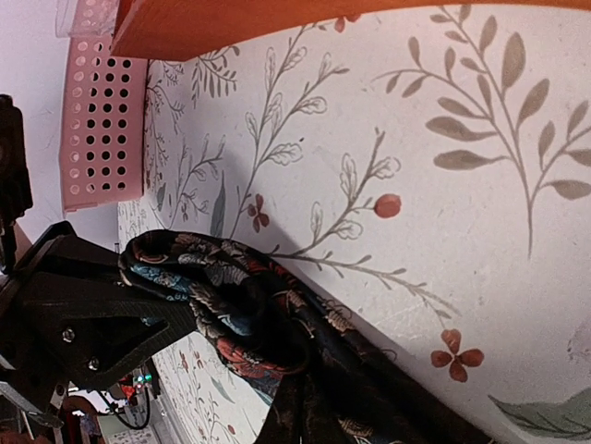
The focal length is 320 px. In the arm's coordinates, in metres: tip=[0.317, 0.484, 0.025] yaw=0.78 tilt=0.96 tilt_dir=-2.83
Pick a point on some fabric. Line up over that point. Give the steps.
Fabric: at (337, 392)
Where the gripper would land: (317, 373)
Offset right in the image ≈ 0.018 m
Offset up in the image ≈ 0.006 m, ignoring height (the point only appears below the landing spot because of the viewpoint)
Image right, in the arm's axes = (cos(yaw), sin(yaw)) = (cos(0.78), sin(0.78)) = (0.711, 0.703)
Image up, in the arm's axes = (-sin(yaw), cos(yaw)) = (-0.703, 0.711)
Move = offset right * image right + offset up * image up = 0.018 * (0.711, 0.703) + 0.006 * (-0.703, 0.711) = (0.009, 0.017) m
New position = tip + move = (0.317, 0.484) + (0.009, 0.017) = (0.326, 0.501) m
Length of the move = sqrt(0.009^2 + 0.017^2) = 0.019 m
Lined up already (within 0.02 m)? 0.019 < 0.02, so yes
